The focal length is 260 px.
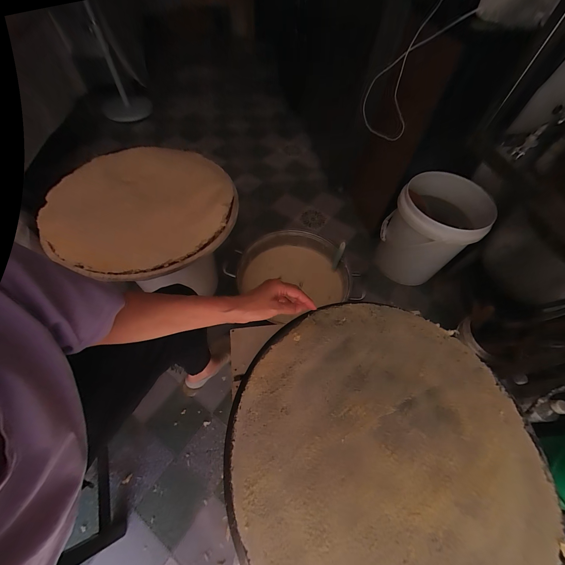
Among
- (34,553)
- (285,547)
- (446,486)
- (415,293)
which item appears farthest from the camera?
(415,293)

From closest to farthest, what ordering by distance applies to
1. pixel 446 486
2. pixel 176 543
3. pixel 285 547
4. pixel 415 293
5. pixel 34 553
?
pixel 34 553 → pixel 285 547 → pixel 446 486 → pixel 176 543 → pixel 415 293

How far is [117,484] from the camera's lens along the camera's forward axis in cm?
68.4

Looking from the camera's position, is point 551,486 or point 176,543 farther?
point 176,543

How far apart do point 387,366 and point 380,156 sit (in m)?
1.14

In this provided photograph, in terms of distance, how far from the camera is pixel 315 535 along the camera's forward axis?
0.34 meters

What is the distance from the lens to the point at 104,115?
57.42 inches

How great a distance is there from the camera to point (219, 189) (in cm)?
71.5

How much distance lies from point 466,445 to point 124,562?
814 mm

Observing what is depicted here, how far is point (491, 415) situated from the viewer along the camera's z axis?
0.42m

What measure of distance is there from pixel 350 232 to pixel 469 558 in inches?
42.76

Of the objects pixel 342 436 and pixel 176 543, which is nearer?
pixel 342 436

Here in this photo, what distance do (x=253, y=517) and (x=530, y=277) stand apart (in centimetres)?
90.0

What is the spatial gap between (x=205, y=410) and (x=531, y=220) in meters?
1.11

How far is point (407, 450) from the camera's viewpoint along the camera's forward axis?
0.39m

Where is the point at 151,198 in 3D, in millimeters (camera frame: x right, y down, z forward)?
(-373, -239, 729)

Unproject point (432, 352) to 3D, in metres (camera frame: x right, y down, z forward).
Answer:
(0.280, 0.130, 0.477)

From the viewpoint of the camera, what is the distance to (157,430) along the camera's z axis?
2.493ft

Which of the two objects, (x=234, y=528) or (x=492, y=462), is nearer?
(x=234, y=528)

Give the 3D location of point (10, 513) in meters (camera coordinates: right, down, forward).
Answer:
(-0.202, 0.172, 0.190)

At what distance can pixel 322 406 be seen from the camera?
0.42 meters

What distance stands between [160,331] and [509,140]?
3.393 feet

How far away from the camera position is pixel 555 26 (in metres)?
0.51
